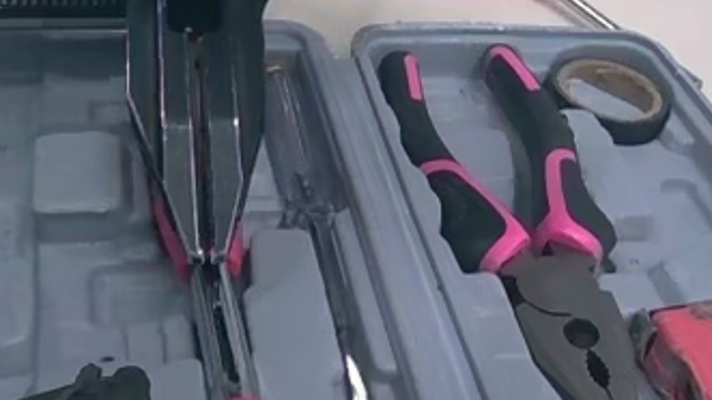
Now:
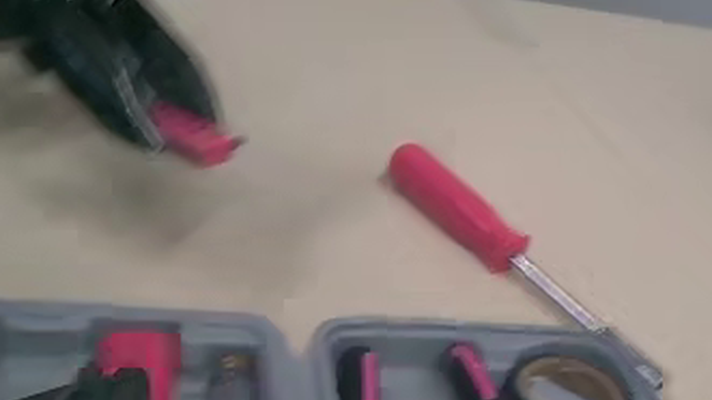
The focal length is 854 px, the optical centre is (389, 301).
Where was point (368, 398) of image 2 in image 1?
[415, 94]
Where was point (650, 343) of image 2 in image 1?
[681, 53]
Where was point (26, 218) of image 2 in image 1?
out of view
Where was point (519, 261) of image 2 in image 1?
out of view
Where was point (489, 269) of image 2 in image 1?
out of view
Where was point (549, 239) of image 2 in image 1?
out of view
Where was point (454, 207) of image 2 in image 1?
out of view
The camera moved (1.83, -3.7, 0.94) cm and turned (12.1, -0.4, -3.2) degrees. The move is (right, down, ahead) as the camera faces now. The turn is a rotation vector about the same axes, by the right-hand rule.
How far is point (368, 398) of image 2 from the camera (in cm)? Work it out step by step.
Same point in image 1: (415, 94)
Lens distortion: small
Corrected for the turn = (415, 94) rotated by (-12.1, 0.4, 3.2) degrees = (426, 280)
Shift in y = 280 - 398 = -118 px
Pixels from centre = 280 - 301 = -21 px
Depth = (focal length * move down - pixels from centre * move ahead) / shift = (854 * (-3.7) - (-21) * 0.94) / (-118) = (-3159.8 - (-19.74)) / (-118) = -3140.06 / (-118) = 26.6 cm
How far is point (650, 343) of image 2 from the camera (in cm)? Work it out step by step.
Same point in image 1: (681, 53)
Lens distortion: small
Corrected for the turn = (681, 53) rotated by (-12.1, 0.4, 3.2) degrees = (685, 255)
Shift in y = 255 - 343 = -88 px
Pixels from centre = 255 - 301 = -46 px
Depth = (focal length * move down - pixels from centre * move ahead) / shift = (854 * (-3.7) - (-46) * 0.94) / (-88) = (-3159.8 - (-43.24)) / (-88) = -3116.56 / (-88) = 35.4 cm
